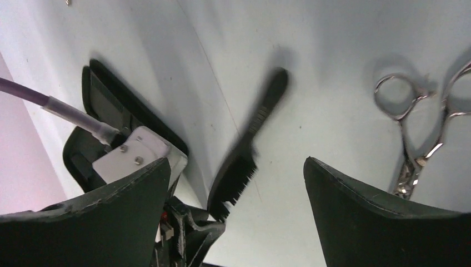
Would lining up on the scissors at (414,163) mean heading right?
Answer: yes
